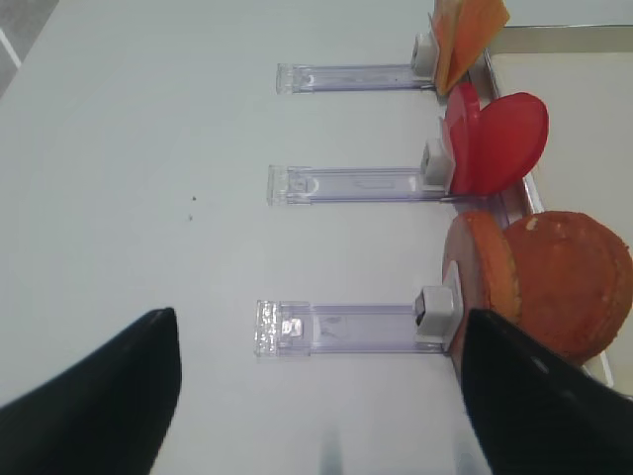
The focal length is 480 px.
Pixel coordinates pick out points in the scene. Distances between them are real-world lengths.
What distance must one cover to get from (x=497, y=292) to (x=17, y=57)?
0.534m

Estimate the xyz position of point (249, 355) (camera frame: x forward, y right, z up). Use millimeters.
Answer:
(327, -46, -95)

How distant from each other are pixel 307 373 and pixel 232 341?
5.5 centimetres

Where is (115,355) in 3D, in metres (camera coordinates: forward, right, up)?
(0.092, -0.038, -0.027)

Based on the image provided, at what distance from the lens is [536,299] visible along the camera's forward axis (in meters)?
0.287

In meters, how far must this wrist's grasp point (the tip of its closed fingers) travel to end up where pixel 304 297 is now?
0.231

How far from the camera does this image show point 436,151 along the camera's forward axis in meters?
0.376

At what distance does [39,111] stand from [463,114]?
39.5cm

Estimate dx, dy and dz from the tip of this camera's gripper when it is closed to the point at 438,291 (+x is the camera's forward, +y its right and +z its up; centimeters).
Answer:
(18.1, 7.4, -2.0)

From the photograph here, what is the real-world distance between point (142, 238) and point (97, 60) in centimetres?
24.6

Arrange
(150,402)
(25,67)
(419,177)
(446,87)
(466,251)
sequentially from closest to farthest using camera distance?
(150,402), (466,251), (419,177), (446,87), (25,67)

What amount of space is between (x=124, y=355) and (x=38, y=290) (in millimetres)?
317

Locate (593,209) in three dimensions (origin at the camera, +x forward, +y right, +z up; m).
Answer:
(0.387, 0.219, 0.005)

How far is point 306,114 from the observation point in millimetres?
459

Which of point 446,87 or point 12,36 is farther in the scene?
point 12,36

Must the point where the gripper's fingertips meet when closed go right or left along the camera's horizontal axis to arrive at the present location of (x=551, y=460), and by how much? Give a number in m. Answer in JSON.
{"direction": "right", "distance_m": 0.036}

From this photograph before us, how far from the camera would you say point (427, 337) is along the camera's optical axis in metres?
0.320

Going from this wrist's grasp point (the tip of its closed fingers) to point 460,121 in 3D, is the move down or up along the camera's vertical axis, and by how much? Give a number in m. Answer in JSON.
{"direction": "up", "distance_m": 0.098}

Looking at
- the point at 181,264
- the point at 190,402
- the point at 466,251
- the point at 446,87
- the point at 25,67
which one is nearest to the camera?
the point at 466,251

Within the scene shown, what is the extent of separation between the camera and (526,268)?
0.299 m

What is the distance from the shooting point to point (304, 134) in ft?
1.458

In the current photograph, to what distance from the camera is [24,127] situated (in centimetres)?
46.1

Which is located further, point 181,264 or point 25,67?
point 25,67

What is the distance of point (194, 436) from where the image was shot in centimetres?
30.0

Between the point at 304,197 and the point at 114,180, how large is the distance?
16.5 centimetres

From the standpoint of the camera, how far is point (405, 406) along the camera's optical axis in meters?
0.306

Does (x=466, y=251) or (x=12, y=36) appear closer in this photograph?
(x=466, y=251)
